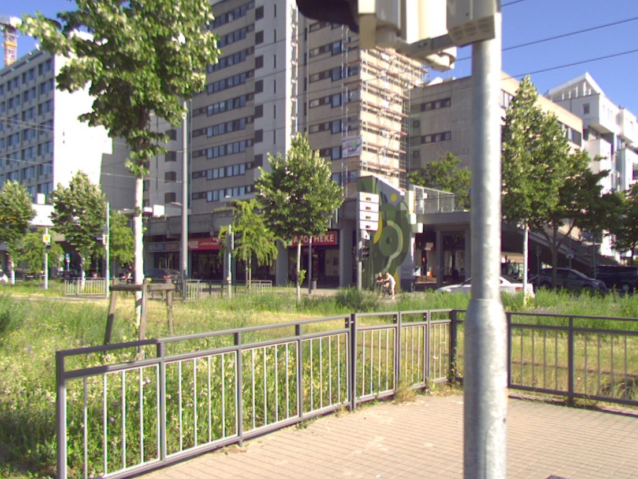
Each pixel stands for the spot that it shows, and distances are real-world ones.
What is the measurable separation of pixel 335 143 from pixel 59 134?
42334 mm

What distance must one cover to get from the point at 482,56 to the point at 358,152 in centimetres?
5633

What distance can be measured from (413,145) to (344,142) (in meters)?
9.22

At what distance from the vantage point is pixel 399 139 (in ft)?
212

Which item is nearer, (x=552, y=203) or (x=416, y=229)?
(x=552, y=203)

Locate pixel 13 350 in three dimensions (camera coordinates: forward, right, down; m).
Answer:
(9.41, -4.94, 1.75)

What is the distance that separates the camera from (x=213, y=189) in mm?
74957

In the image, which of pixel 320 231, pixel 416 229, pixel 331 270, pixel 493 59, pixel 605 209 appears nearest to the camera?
pixel 493 59

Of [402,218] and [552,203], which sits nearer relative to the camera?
[552,203]

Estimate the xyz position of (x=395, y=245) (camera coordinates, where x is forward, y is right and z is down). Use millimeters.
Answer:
(40482, 5471, 434)

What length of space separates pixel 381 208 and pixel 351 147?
18391 mm

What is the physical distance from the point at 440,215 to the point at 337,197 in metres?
25.4

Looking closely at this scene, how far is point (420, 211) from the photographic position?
47.0 meters

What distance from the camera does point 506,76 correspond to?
210cm

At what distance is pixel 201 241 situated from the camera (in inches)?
2432

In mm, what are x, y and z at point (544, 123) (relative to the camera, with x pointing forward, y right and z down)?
(15541, 6129, -3031)

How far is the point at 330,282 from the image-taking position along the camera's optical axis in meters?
53.0

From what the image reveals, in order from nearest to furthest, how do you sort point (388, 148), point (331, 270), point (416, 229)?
point (416, 229), point (331, 270), point (388, 148)

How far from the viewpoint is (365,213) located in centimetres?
3550

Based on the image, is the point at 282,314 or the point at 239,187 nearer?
the point at 282,314

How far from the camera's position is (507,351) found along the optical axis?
32.1ft

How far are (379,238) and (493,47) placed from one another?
3960cm

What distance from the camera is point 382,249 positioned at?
4122 cm
